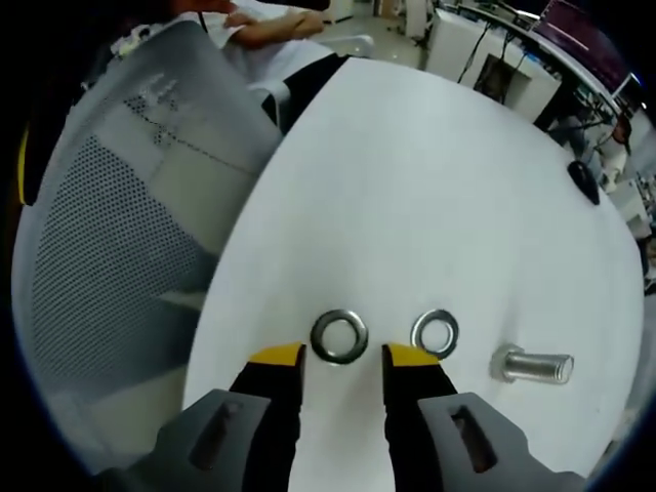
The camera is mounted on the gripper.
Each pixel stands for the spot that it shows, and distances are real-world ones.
The estimated distance from the point at 281,150 to the point at 297,283 is 12 centimetres.
From the viewpoint of this photo, the point at 297,283 is 14 centimetres away.
Measured from the camera, the farther of the point at 341,67 and the point at 493,229 is the point at 341,67.
Given the point at 317,224 and the point at 382,339, the farther one from the lens is the point at 317,224.
The direct distance between the point at 341,67 and the point at 382,339 works out to 35 centimetres.
For the point at 281,150 versus the point at 246,228, closer to the camera is the point at 246,228.
